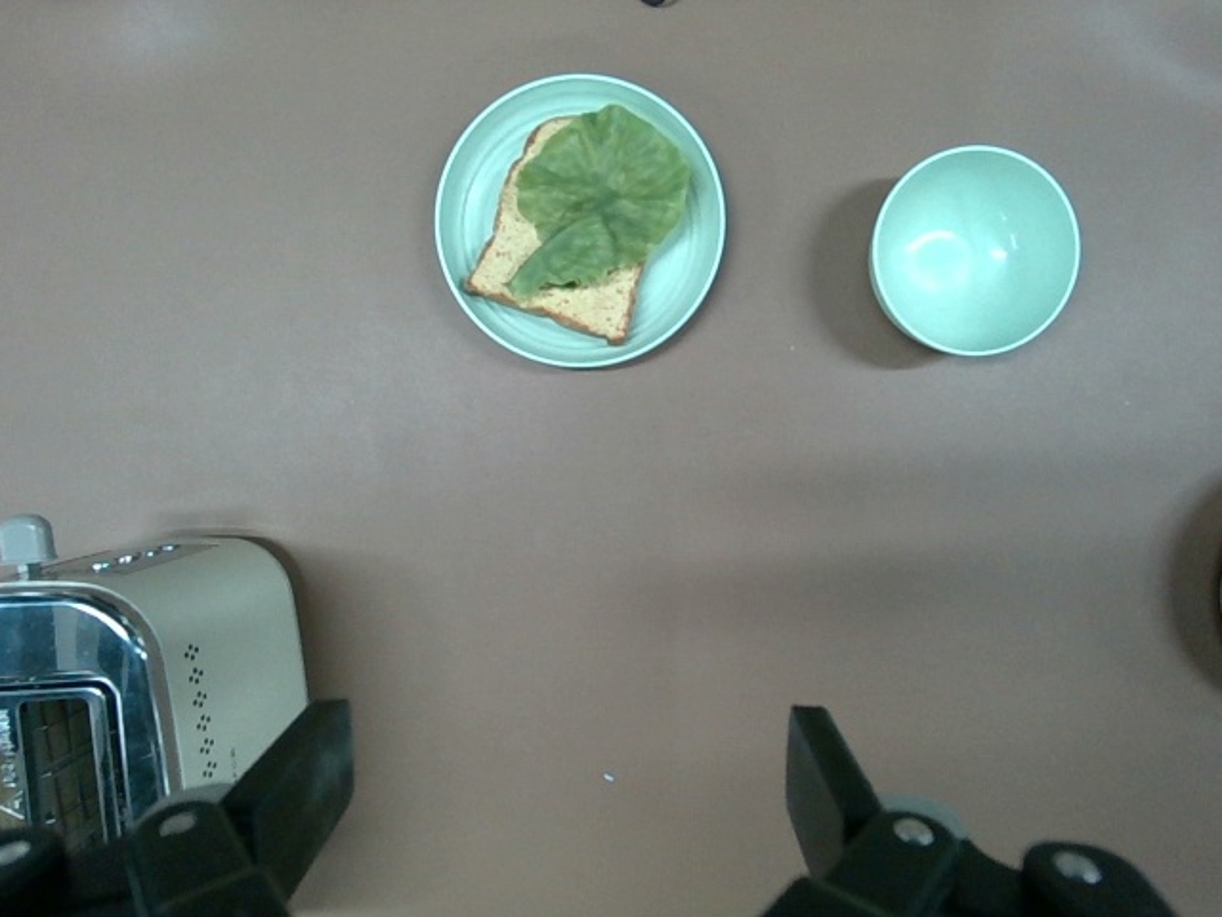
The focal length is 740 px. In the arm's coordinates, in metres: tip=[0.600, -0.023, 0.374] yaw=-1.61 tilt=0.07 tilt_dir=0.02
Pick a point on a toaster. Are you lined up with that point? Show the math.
Toaster: pixel (132, 667)
Going straight down, the gripper lands at: (606, 544)
Gap right in the picture ≈ -0.235 m
Gap up in the picture ≈ -0.037 m
Picture right, in the arm's axes = (cos(yaw), sin(yaw)) = (cos(-1.61), sin(-1.61)) = (-0.039, -0.999)
Picture up, in the arm's axes = (-sin(yaw), cos(yaw)) = (0.999, -0.039)
Move = gap right * picture right + gap up * picture up = -0.235 * (-0.039, -0.999) + (-0.037) * (0.999, -0.039) = (-0.028, 0.236) m
Target = tip + move = (0.600, -0.023) + (-0.028, 0.236) = (0.572, 0.213) m
Distance to move = sqrt((-0.028)^2 + 0.236^2) = 0.238 m
Lined up (within 0.02 m)? 0.238 >= 0.02, so no
